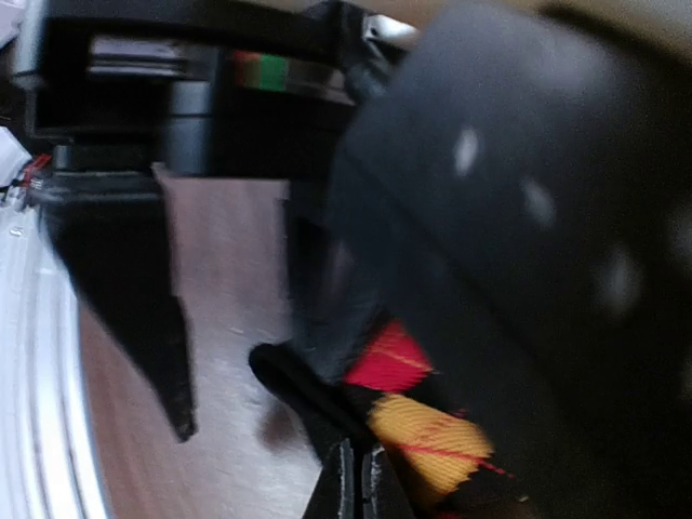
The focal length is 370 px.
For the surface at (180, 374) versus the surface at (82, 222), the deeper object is the surface at (180, 374).
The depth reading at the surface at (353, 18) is six centimetres.
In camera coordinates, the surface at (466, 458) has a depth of ten centimetres.
